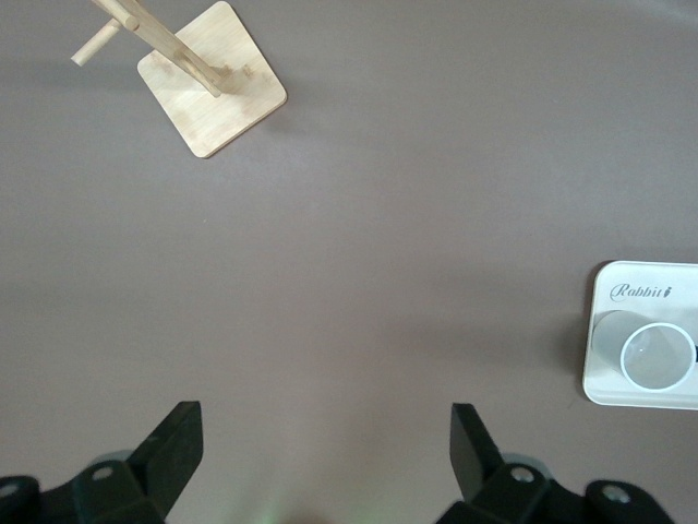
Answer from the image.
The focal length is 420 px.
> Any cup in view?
yes
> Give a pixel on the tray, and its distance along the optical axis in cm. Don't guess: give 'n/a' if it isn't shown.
(612, 383), 63.2 centimetres
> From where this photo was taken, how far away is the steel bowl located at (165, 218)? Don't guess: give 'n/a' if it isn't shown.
n/a
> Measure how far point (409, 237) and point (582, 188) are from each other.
Straight line: 25.8 centimetres.
